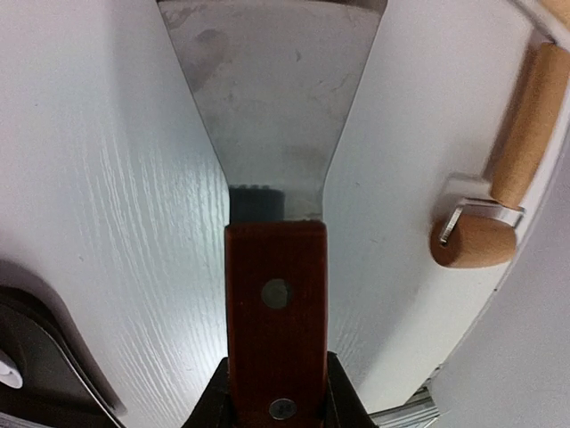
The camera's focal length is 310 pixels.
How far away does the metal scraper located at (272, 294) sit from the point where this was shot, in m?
It's 0.062 meters away.
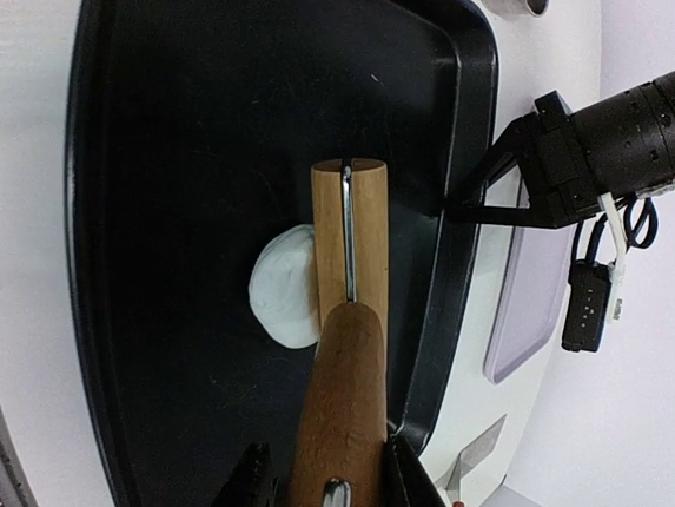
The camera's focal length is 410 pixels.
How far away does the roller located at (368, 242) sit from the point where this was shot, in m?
It's 0.149 meters away.
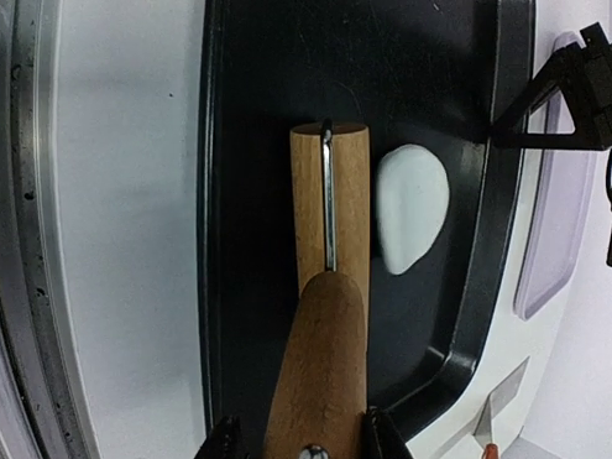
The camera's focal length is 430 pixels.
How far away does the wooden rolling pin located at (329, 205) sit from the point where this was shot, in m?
It's 0.147 meters away.
